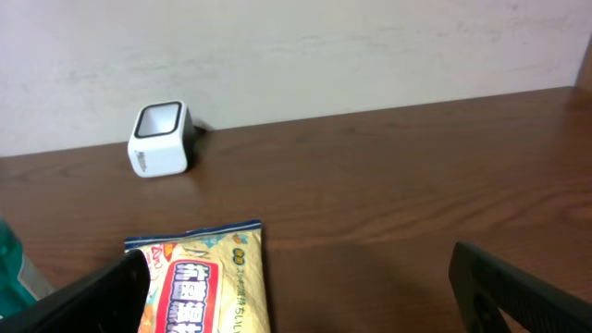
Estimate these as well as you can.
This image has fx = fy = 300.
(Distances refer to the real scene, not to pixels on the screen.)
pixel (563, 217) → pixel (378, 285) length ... 0.22 m
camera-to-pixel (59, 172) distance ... 0.56 m
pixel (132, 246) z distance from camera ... 0.29 m
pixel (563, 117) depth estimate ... 0.49 m
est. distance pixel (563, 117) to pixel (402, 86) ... 0.26 m
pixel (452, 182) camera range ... 0.38 m
